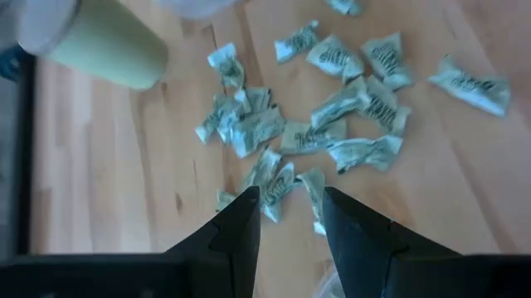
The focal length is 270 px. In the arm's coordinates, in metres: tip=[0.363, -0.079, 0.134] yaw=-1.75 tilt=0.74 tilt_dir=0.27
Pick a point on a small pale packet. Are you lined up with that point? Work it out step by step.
Small pale packet: at (484, 91)
Where the gripper would land if lowered vertically: (338, 216)
Gap right in the image ≈ 0.111 m
Gap up in the image ≈ 0.082 m
Image right, in the arm's axes = (cos(yaw), sin(yaw)) = (cos(-1.75), sin(-1.75)) = (-0.178, -0.984)
Image up, in the arm's axes = (-sin(yaw), cos(yaw)) = (0.984, -0.178)
Move = gap right * image right + gap up * image up = 0.111 * (-0.178, -0.984) + 0.082 * (0.984, -0.178) = (0.061, -0.124) m
New position = tip + move = (0.363, -0.079) + (0.061, -0.124) = (0.424, -0.203) m
Distance to move = sqrt(0.061^2 + (-0.124)^2) = 0.138 m
Lined up (within 0.02 m)? 0.138 >= 0.02, so no
